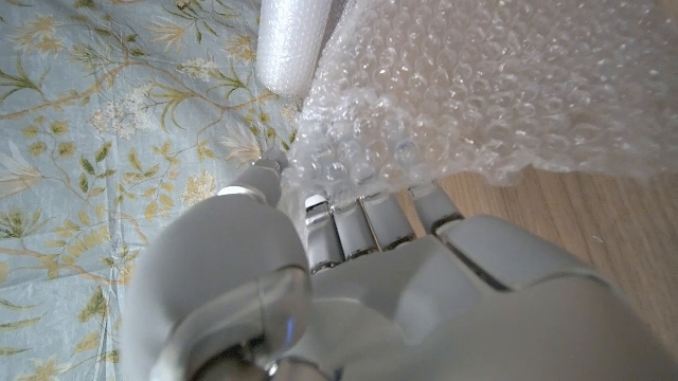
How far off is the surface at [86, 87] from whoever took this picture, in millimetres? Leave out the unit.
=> 538
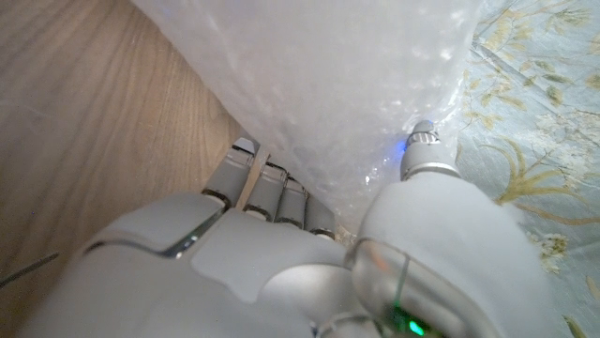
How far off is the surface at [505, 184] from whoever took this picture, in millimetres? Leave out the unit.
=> 381
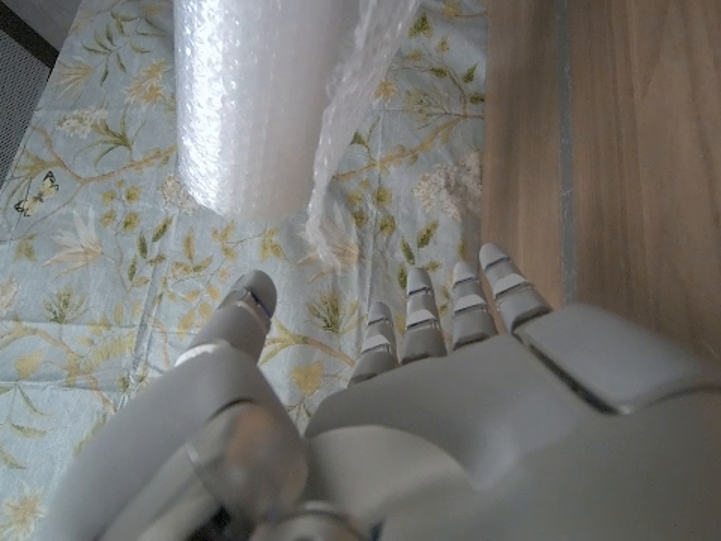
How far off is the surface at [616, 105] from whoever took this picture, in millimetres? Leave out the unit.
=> 197
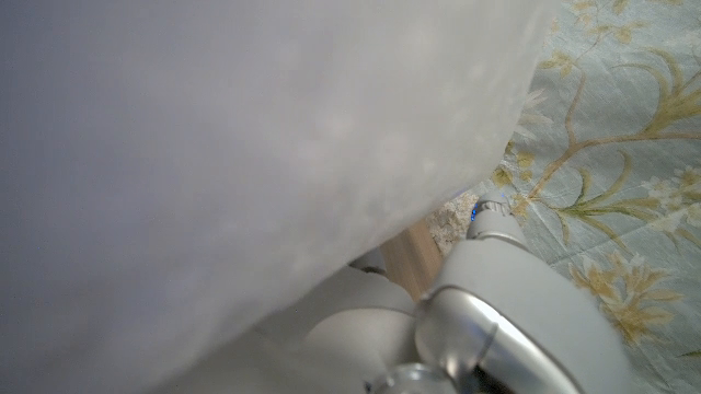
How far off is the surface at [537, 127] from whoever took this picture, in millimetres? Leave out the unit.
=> 414
